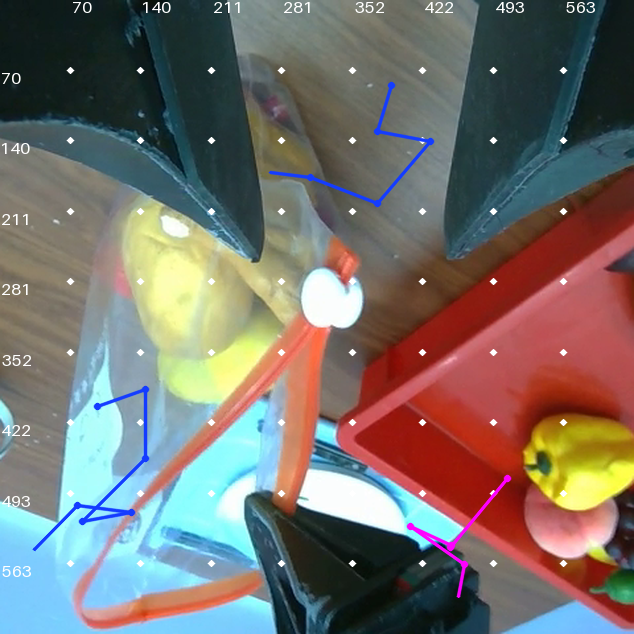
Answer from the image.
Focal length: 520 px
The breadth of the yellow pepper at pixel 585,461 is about 0.089 m.
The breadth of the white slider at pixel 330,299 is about 0.016 m.
